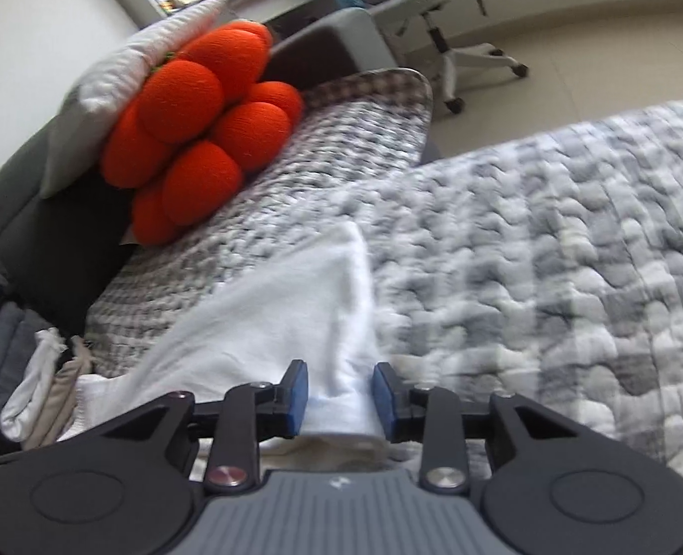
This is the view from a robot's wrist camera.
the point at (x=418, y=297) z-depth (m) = 0.188
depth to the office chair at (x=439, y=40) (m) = 1.216
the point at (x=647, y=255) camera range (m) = 0.123
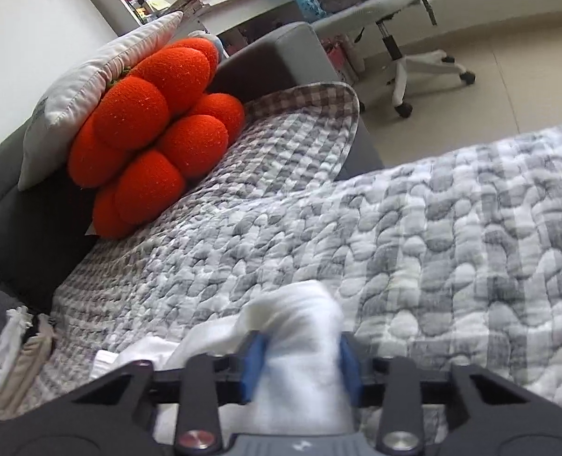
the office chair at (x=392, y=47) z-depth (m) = 1.284
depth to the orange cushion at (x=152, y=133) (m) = 0.521
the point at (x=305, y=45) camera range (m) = 0.637
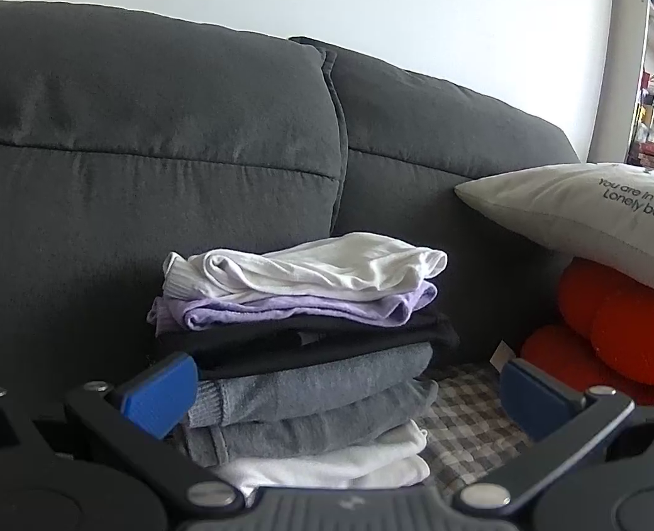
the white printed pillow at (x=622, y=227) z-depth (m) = 0.417
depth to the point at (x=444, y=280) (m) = 0.590
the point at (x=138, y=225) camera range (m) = 0.407
